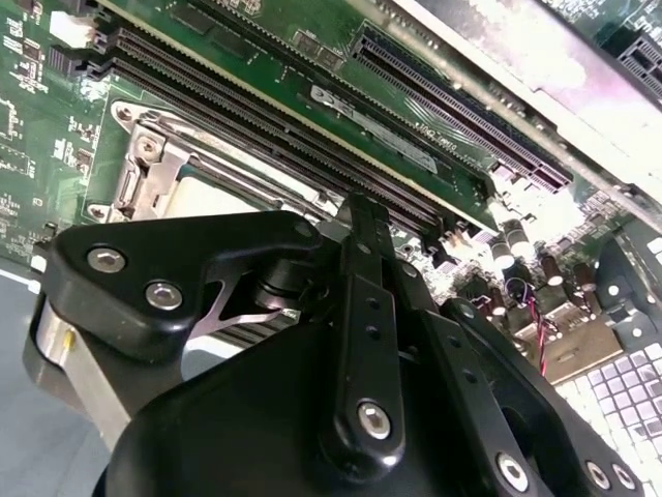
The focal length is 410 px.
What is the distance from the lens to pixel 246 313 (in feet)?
0.344

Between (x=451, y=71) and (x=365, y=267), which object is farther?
(x=365, y=267)

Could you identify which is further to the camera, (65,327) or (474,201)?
(474,201)

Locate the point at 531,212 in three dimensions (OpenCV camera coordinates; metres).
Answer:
(0.082, -0.014, 0.166)

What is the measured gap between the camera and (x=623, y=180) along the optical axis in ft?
0.239

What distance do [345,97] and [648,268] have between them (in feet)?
0.422

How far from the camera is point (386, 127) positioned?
136mm

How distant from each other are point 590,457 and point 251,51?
0.127 m

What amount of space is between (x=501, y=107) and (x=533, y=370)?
66 mm

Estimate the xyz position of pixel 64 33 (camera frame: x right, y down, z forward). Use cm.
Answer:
(-7.4, -6.0, 11.4)

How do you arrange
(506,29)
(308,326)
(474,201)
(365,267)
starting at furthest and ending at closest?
(474,201)
(365,267)
(308,326)
(506,29)

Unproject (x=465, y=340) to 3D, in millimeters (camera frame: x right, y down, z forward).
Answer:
(31, 21, 92)

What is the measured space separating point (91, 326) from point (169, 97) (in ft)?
0.316

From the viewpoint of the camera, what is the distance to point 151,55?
130 mm

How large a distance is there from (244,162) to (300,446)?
11.8cm

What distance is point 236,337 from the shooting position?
234 mm

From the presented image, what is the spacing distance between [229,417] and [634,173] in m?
0.080

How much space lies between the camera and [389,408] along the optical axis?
6.6cm

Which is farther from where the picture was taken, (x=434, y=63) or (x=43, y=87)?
(x=43, y=87)

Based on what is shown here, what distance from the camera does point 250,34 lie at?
0.122 metres

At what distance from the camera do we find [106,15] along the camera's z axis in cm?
11.6

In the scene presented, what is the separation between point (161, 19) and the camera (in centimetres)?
10.3

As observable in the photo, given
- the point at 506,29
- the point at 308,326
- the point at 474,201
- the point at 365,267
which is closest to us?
the point at 506,29
